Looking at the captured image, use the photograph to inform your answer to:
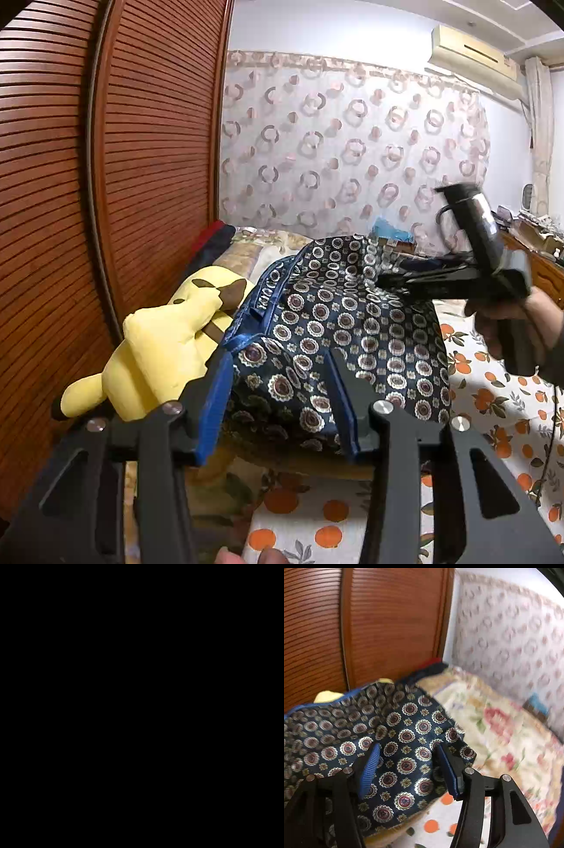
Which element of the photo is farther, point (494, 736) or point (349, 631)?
point (494, 736)

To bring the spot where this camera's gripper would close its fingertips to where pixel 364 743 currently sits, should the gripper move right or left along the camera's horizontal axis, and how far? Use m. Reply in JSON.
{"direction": "left", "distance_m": 0.058}

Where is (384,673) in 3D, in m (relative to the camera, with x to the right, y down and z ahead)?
(-0.233, -0.210, 0.750)

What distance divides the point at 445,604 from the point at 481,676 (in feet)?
3.947

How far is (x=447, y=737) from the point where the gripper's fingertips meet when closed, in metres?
0.039

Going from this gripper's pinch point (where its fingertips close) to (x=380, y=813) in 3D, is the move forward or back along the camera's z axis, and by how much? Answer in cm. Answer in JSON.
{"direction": "back", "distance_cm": 4.6}

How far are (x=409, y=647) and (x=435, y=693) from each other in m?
0.342

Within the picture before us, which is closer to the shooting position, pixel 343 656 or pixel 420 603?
pixel 343 656

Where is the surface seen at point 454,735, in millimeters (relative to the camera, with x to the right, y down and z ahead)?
(32, 28, 133)

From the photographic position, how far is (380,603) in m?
0.477

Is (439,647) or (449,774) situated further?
(439,647)

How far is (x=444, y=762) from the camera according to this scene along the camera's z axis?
9.3 cm

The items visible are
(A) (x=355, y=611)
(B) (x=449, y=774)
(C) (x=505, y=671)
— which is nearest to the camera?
(B) (x=449, y=774)

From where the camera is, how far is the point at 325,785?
0.053 meters

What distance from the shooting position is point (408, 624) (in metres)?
0.679

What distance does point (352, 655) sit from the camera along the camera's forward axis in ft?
1.764

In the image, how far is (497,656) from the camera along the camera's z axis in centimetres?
145.0

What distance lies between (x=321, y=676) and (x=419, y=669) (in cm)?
64.5

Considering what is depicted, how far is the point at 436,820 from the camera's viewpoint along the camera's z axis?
127mm

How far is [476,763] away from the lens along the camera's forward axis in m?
0.492

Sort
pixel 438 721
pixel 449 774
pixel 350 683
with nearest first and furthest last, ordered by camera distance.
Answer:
pixel 449 774, pixel 438 721, pixel 350 683

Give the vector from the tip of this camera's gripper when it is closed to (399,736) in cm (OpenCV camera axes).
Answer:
(-1.1, -1.1, 0.2)

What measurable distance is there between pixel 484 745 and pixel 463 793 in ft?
1.966

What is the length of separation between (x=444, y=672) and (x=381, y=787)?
103.4 cm

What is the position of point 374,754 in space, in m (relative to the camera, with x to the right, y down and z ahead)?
(-0.038, 0.037, 0.094)

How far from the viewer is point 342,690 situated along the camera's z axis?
61.7 centimetres

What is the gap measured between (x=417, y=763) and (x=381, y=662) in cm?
69.8
